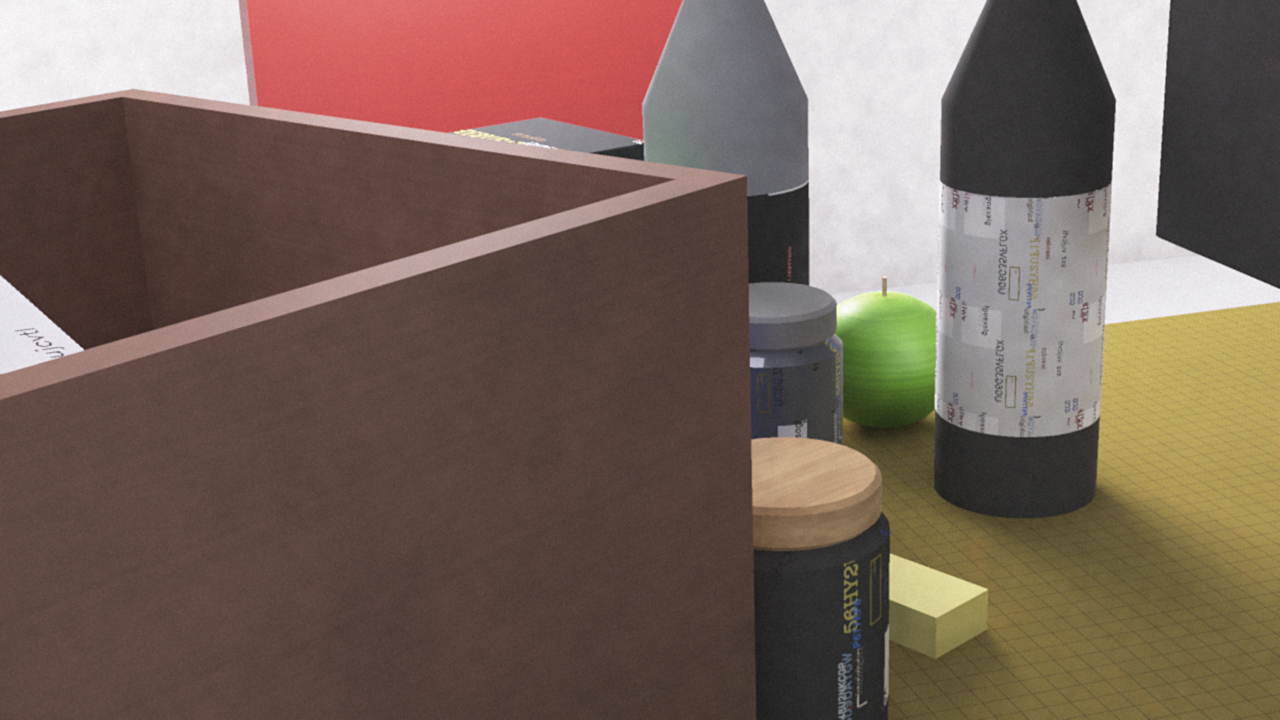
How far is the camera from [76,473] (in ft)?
1.062

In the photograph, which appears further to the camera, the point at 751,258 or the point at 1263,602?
the point at 751,258

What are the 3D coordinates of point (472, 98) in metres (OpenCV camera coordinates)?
(-0.200, -0.312, 2.017)

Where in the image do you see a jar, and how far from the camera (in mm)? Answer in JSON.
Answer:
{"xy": [819, 582], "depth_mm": 539}

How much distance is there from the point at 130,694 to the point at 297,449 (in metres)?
0.061

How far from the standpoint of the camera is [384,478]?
38.4 cm

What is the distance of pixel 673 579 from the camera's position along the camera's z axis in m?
0.474

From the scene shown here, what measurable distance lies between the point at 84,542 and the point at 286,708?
0.227ft

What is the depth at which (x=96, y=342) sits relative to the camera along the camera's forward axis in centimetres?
64.8

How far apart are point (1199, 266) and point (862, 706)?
312.7cm

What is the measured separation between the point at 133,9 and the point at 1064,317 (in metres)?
2.496

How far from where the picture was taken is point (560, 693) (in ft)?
1.463

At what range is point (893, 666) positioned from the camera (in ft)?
2.131

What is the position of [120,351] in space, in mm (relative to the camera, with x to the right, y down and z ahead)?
(-102, -2, 334)

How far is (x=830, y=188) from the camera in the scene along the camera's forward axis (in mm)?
3325

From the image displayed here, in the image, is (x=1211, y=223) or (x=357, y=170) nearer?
(x=357, y=170)

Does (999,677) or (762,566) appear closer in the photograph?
(762,566)

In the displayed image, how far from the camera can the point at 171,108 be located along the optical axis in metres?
0.618
